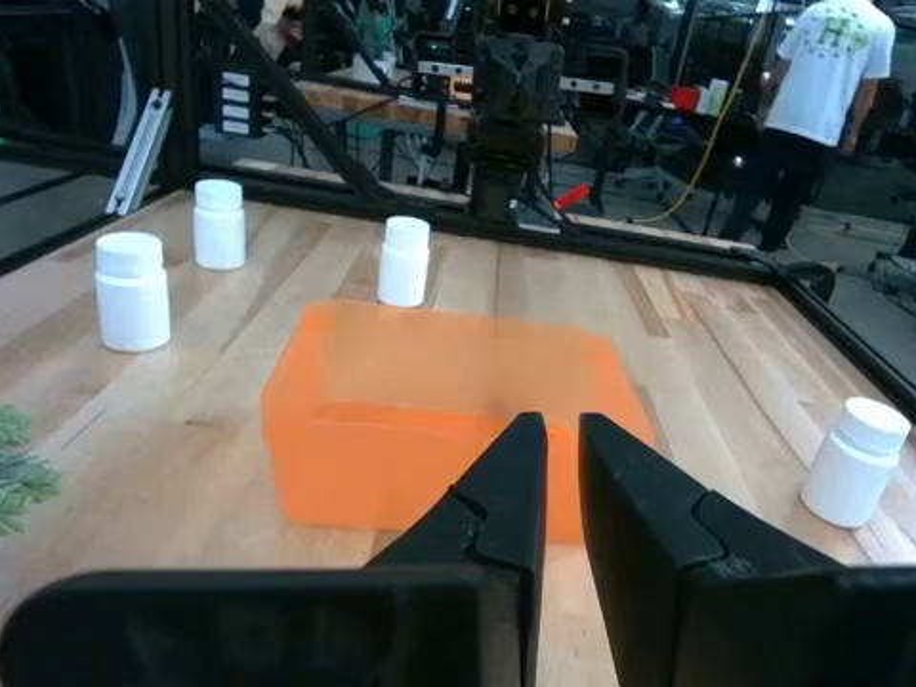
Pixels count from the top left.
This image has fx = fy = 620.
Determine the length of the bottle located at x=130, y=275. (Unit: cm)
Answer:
Approximately 7.7cm.
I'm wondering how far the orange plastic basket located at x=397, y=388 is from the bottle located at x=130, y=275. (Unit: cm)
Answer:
Approximately 17.8cm.
